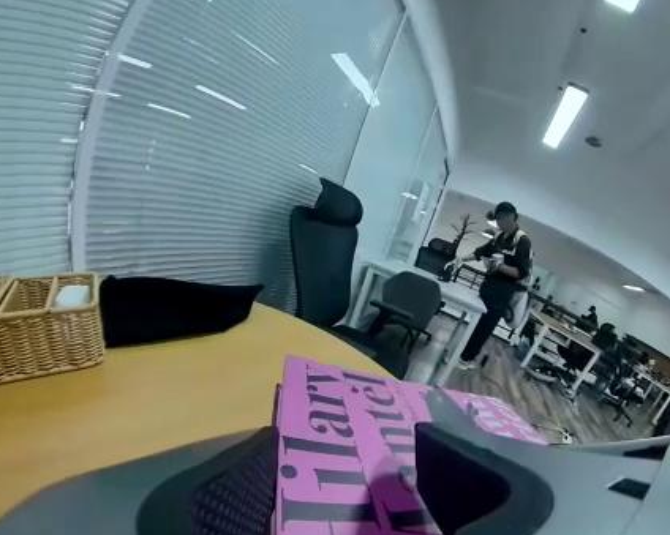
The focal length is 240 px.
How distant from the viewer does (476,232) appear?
3576 millimetres

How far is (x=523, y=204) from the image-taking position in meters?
3.084

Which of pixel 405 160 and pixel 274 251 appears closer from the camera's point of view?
pixel 274 251

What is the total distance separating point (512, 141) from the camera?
286.7cm

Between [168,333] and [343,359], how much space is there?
31.5 centimetres

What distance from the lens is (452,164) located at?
341.0 cm

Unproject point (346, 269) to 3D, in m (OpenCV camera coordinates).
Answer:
(0.059, 0.007, 1.197)

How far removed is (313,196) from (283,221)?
207mm

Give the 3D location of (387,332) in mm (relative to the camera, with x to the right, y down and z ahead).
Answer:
(559, 673, 2394)

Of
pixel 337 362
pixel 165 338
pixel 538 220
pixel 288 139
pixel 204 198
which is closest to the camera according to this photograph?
pixel 165 338

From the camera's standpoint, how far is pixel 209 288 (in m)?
0.468

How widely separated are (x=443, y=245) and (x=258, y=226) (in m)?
2.290

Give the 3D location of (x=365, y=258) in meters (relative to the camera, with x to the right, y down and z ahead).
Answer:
(0.237, -0.076, 1.846)

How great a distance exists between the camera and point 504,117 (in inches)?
98.18

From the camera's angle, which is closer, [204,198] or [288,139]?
[204,198]

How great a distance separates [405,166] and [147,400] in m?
2.100

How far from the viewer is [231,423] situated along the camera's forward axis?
222 millimetres

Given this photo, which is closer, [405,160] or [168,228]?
[168,228]

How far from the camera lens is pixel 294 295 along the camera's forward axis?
124.2 centimetres

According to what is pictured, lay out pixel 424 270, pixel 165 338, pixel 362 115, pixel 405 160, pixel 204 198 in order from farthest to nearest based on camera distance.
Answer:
pixel 424 270 → pixel 405 160 → pixel 362 115 → pixel 204 198 → pixel 165 338

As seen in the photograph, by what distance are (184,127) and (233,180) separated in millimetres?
222

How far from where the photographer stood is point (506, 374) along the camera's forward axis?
2.151m

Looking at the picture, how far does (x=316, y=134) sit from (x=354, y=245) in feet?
1.819
